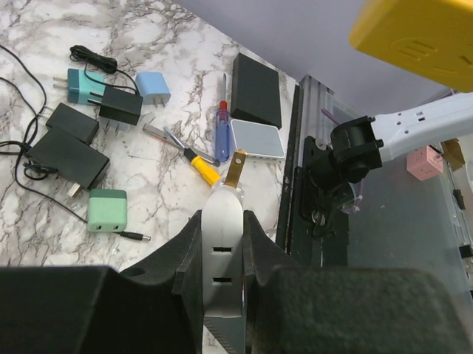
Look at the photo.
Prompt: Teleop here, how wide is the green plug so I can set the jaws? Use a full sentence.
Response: For the green plug, the width is 0.040 m.

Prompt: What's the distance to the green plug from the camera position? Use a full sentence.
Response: The green plug has a depth from the camera of 0.330 m.

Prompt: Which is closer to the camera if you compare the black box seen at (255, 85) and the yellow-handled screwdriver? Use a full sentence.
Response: When the black box seen at (255, 85) and the yellow-handled screwdriver are compared by distance to the camera, the closer is the yellow-handled screwdriver.

